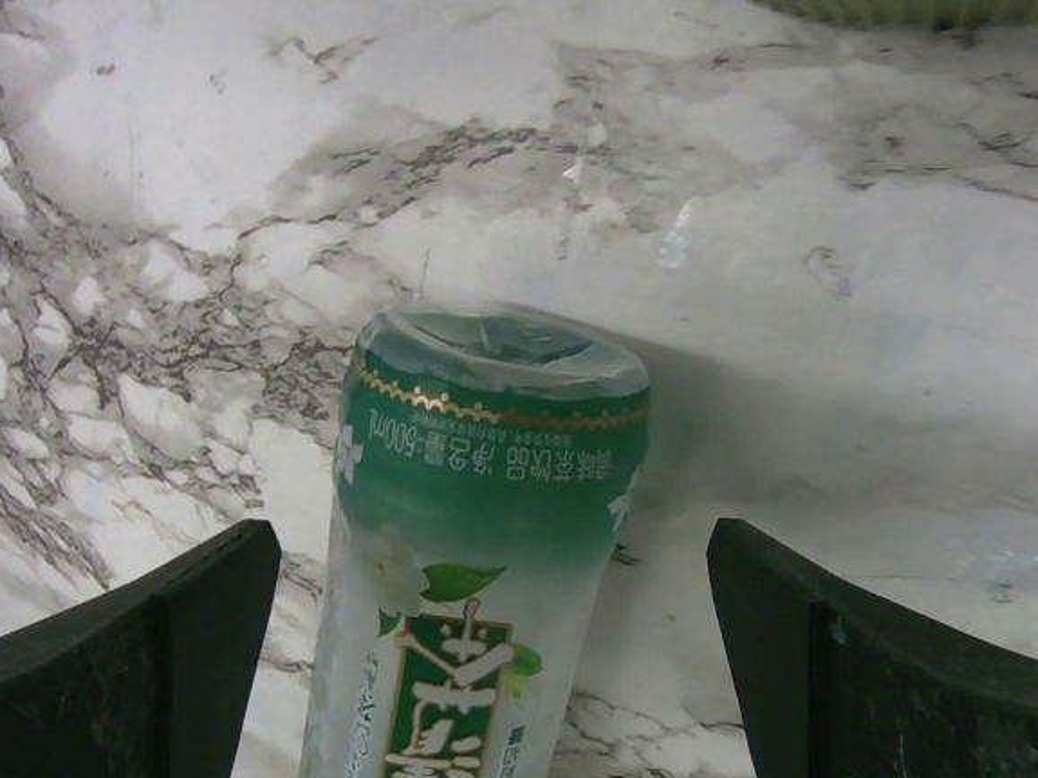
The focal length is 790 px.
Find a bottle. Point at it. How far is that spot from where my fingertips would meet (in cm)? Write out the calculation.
Where the fingertips would meet: at (488, 535), depth ~ 14.9 cm
Bottle: at (493, 401), depth ~ 13.9 cm
Ahead = object depth - fingertip depth = 13.9 - 14.9 = -1.0 cm
Right of the fingertips ~ 0.1 cm
Down from the fingertips ~ -2.5 cm
Total distance = sqrt(ahead**2 + right**2 + down**2) = sqrt((-1.0)**2 + 0.1**2 + (-2.5)**2) = 2.7 cm
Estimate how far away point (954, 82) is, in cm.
14.8
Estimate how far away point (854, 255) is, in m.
0.162
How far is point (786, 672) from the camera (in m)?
0.108
